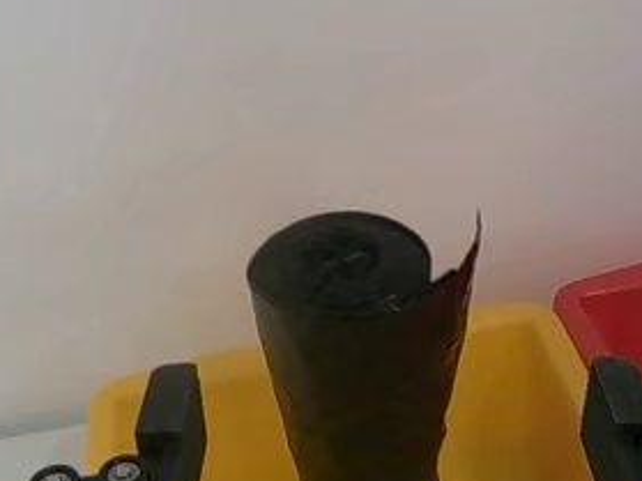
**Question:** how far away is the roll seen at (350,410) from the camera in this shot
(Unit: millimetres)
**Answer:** Seen from the camera, the roll seen at (350,410) lies at a depth of 233 mm.

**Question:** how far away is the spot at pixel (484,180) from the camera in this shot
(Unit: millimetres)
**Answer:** Seen from the camera, the spot at pixel (484,180) lies at a depth of 382 mm.

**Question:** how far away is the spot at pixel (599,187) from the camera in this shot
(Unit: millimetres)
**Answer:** Seen from the camera, the spot at pixel (599,187) lies at a depth of 394 mm.

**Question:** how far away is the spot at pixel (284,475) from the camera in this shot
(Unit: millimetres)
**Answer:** Seen from the camera, the spot at pixel (284,475) lies at a depth of 381 mm.

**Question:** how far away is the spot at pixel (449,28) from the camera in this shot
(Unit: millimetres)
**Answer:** Seen from the camera, the spot at pixel (449,28) lies at a depth of 343 mm.

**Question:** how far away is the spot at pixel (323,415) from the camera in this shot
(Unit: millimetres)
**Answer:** Seen from the camera, the spot at pixel (323,415) lies at a depth of 236 mm.

